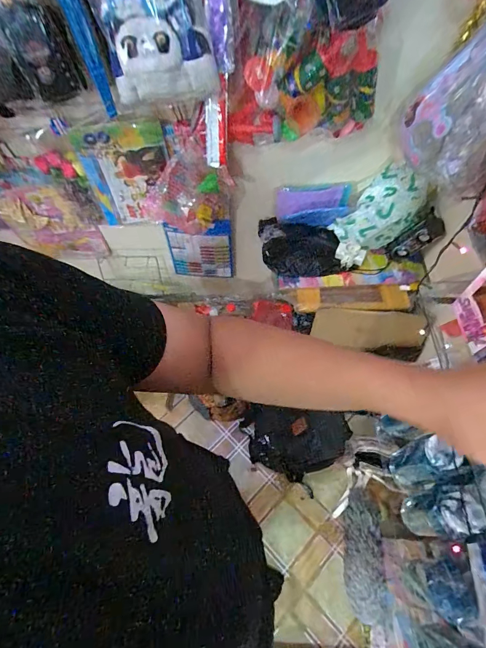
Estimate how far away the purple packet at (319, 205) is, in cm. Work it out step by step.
Endpoints: (274, 208), (351, 204)
Actual size: about 25.5 cm
Size in the image = sqrt((351 - 274)^2 + (208 - 204)^2) = 77 px
Focal length: about 360 px
Depth = focal length * actual size / size in the image = 360 * 25.5 / 77 = 119.2 cm
